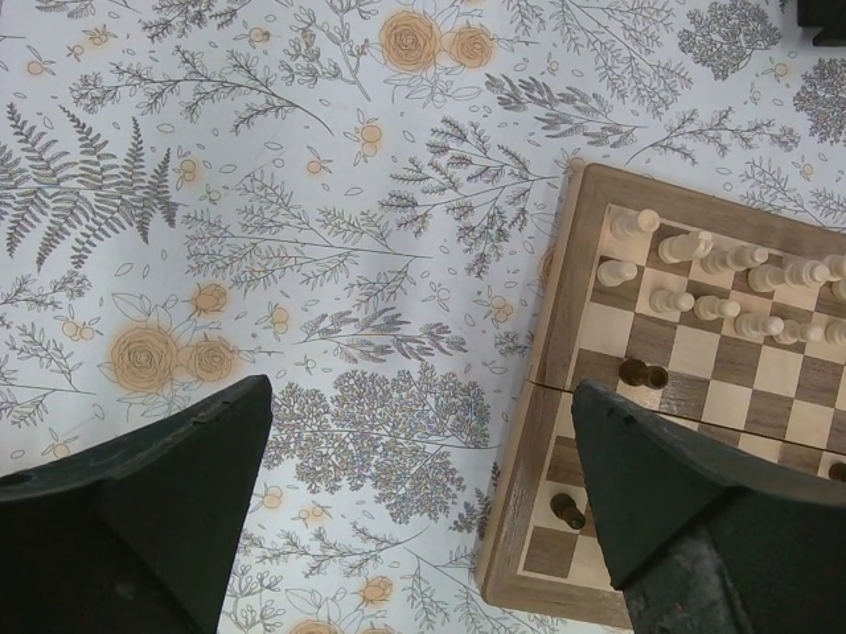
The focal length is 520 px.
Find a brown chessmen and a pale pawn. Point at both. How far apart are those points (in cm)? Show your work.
Brown chessmen: pixel (636, 373), depth ~ 30.9 cm
Pale pawn: pixel (615, 271), depth ~ 30.6 cm
Gap in the image plane ~ 6.2 cm
Depth gap = 30.9 - 30.6 = 0.3 cm
Straight-line distance = sqrt(gap in the image plane**2 + depth gap**2) = sqrt(6.2**2 + 0.3**2) = 6.2 cm
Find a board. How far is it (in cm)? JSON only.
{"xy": [768, 396], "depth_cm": 33.7}
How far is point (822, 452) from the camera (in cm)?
34.2
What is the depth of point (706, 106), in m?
0.35
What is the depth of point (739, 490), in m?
0.07
